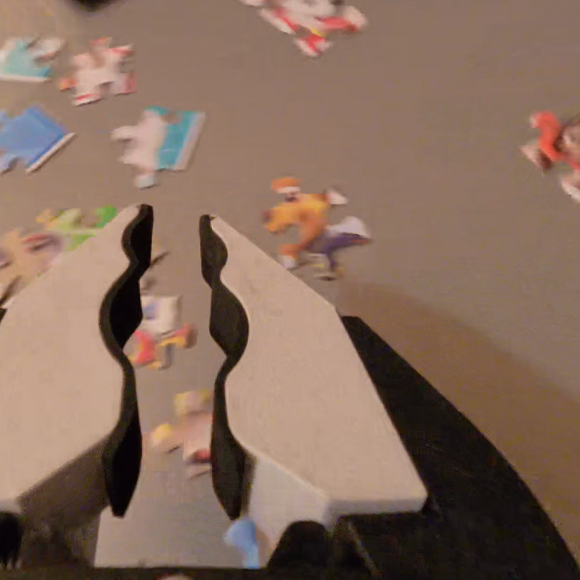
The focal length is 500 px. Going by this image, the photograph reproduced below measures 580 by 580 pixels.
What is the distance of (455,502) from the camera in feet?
0.23

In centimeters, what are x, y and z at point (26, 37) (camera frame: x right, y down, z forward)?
(-16.5, -15.9, 27.7)

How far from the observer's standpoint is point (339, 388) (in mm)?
84

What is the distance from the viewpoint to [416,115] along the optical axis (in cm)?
26.0

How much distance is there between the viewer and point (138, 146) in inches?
9.80

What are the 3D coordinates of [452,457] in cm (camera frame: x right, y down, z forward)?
(2.1, 2.3, 7.7)

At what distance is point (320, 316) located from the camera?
9.9cm

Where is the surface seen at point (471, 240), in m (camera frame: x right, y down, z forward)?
(0.074, -0.023, 0.237)

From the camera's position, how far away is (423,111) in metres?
0.26

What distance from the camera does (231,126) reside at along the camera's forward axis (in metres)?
0.26

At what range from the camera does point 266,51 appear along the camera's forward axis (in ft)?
0.90

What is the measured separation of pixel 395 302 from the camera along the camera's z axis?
225mm
